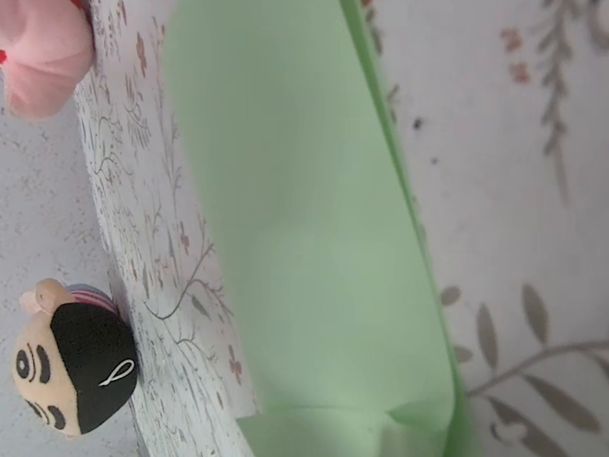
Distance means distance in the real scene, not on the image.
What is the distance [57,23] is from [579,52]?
34.5cm

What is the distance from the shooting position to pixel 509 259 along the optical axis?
58 millimetres

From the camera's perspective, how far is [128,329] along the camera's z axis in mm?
500

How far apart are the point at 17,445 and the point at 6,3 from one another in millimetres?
562

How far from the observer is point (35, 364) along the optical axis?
462 mm

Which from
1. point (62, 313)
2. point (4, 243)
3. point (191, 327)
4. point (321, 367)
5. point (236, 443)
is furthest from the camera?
point (4, 243)

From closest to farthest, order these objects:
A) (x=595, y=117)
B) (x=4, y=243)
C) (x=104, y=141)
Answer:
(x=595, y=117), (x=104, y=141), (x=4, y=243)

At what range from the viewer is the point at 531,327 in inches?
2.23

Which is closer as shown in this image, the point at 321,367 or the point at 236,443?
the point at 321,367

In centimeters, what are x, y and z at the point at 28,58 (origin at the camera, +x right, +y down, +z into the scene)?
(-16.6, -9.8, 33.0)

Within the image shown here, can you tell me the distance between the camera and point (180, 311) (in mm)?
262

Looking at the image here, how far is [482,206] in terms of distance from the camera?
6.1 cm

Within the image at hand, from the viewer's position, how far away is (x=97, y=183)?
1.697 feet

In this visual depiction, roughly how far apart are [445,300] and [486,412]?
1.7cm

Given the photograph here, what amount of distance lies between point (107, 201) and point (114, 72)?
19.0 centimetres

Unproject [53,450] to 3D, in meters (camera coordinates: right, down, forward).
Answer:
(-0.324, 0.277, 0.693)

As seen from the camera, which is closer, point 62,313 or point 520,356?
point 520,356

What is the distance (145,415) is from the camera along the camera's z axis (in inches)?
21.81

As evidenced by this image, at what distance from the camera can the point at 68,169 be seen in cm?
65.1

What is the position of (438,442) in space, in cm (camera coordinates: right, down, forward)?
(2.3, 3.4, 7.8)

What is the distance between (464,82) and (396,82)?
14 mm

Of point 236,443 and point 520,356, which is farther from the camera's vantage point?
point 236,443
